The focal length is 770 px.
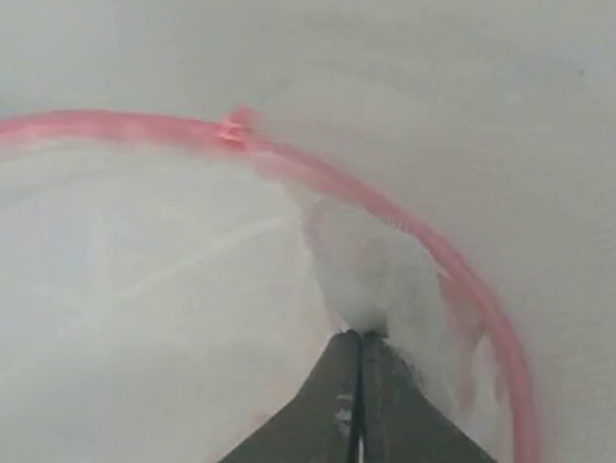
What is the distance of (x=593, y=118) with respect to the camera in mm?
326

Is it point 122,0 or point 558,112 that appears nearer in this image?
point 558,112

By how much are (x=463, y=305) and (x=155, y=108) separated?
0.595ft

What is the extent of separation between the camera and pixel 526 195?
1.093ft

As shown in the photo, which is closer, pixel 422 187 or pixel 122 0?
pixel 422 187

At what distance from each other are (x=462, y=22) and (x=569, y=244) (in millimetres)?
111

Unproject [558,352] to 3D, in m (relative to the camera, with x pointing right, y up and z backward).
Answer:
(0.109, -0.053, -0.326)

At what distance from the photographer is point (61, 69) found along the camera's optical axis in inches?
16.16

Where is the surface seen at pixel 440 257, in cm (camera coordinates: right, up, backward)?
(6.0, -1.2, -34.3)

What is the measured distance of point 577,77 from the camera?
0.329 m

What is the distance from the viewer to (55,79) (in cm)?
41.1

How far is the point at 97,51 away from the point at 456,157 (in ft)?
0.636

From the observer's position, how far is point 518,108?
336 mm

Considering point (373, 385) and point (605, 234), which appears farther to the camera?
point (605, 234)

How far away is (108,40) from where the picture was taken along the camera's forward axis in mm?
402

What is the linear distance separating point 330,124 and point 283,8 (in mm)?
62

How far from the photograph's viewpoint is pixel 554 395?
0.325m

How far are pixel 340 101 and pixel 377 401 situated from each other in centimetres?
27.1

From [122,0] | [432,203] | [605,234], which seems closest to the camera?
[605,234]

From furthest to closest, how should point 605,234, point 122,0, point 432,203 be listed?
1. point 122,0
2. point 432,203
3. point 605,234

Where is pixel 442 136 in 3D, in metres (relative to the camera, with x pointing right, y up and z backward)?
(0.061, 0.043, -0.346)

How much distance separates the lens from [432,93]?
0.349 metres

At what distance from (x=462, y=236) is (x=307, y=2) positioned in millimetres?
134
